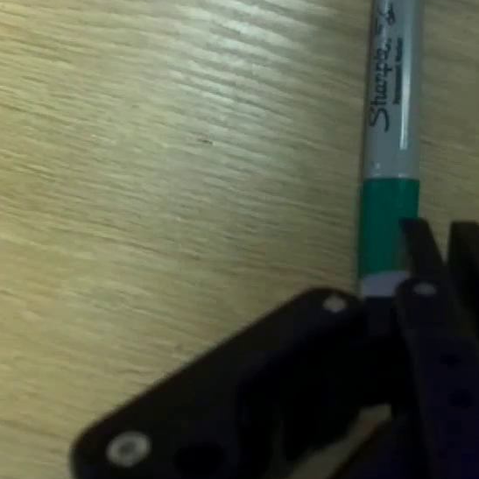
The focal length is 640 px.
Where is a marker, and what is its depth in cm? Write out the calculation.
Location: (390, 136)
Endpoints: (364, 120), (417, 123)
Size in pixels = sqrt((417 - 364)**2 + (123 - 120)**2) = 53 px
Physical size ~ 1.8 cm
Depth = focal length * physical size / size in pixels = 640 * 1.8 / 53 = 21.7 cm
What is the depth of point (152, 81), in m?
0.236
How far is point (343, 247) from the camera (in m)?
0.235
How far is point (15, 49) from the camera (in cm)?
23.3
